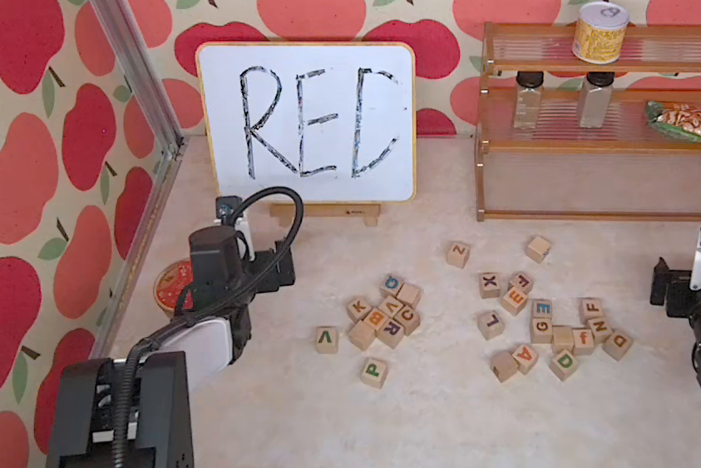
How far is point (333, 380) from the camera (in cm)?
91.4
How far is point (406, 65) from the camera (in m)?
0.964
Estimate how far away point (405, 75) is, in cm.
96.4
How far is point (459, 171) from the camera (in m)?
1.177
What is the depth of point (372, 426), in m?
0.875
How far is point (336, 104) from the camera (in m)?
0.989
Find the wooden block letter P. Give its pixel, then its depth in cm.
(372, 372), 88.9 cm
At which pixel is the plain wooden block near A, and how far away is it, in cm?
(503, 365), 90.9 cm
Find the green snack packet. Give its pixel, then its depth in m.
(693, 123), 0.965 m
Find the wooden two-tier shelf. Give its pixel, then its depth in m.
(684, 88), 1.171 m
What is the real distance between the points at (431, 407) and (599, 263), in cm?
38.1
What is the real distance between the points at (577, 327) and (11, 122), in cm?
84.7
